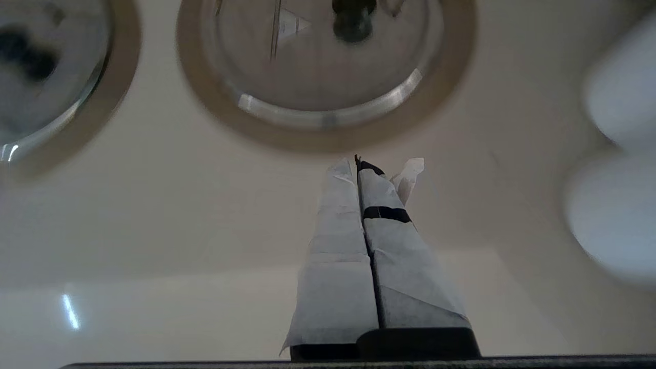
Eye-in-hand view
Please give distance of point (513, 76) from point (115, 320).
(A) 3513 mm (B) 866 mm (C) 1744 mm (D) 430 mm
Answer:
(D)
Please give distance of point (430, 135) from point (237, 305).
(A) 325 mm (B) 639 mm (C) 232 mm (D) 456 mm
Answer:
(C)
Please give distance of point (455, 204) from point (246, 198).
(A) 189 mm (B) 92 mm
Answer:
(A)
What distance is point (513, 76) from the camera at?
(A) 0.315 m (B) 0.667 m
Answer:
(A)
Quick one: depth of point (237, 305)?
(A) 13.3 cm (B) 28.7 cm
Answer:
(B)
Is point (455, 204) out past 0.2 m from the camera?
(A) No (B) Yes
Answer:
(B)
